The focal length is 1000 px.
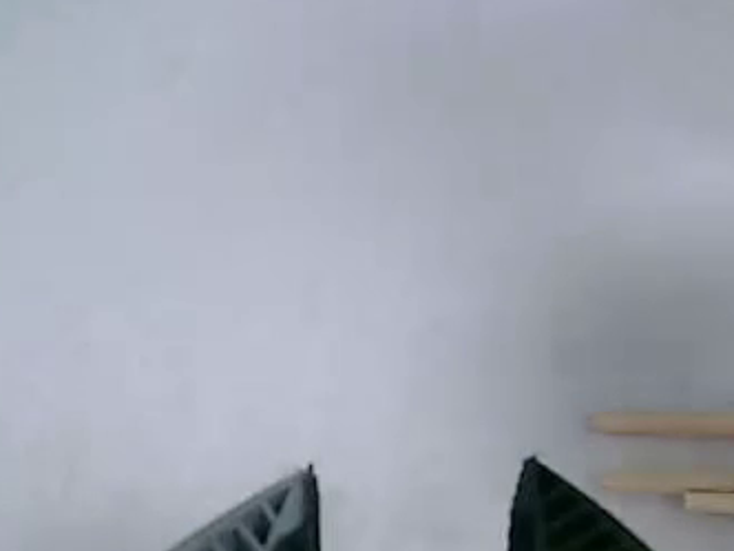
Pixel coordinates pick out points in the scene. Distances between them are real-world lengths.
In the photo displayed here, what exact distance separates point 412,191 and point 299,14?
11.0 cm

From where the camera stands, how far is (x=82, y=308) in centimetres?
29.3

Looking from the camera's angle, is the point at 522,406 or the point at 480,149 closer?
the point at 522,406

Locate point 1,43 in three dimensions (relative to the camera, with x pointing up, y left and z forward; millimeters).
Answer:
(92, 145, 401)

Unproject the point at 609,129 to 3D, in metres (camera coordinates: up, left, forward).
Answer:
(0.044, -0.073, 0.300)

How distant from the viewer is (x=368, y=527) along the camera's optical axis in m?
0.228

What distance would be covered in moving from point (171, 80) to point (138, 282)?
0.318ft

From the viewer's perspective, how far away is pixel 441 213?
0.952ft

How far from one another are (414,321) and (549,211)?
0.052 meters

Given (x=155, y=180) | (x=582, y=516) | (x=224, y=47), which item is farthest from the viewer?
(x=224, y=47)

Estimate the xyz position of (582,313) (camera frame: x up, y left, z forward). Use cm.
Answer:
(-1.0, -5.6, 25.7)

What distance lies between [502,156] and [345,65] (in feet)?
0.248

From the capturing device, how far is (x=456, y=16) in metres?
0.353

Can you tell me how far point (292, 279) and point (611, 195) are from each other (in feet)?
0.305

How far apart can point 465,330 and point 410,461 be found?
0.041m

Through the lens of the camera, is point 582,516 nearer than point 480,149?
Yes

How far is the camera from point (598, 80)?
1.036 feet

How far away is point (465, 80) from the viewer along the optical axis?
0.328 m

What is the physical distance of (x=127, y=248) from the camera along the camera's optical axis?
30.6 centimetres

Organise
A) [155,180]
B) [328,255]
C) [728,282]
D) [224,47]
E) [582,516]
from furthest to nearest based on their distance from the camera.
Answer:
[224,47], [155,180], [328,255], [728,282], [582,516]

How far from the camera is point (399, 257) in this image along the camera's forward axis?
11.11 inches

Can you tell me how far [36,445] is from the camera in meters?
0.262

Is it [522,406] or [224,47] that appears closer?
[522,406]
